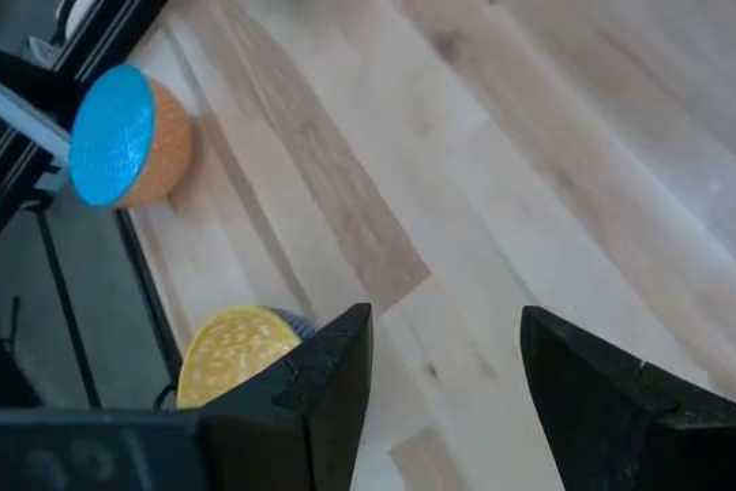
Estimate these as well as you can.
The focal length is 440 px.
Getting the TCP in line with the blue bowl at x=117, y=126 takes 27 centimeters to the left and 2 centimeters up.
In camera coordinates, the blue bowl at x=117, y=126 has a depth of 39 centimeters.
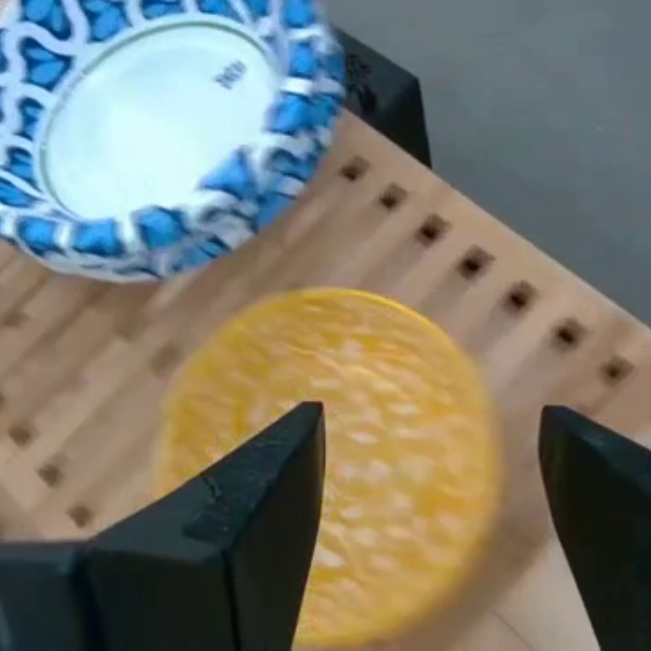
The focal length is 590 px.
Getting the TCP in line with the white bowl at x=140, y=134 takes 13 centimeters to the left and 4 centimeters up.
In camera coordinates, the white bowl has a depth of 29 centimeters.
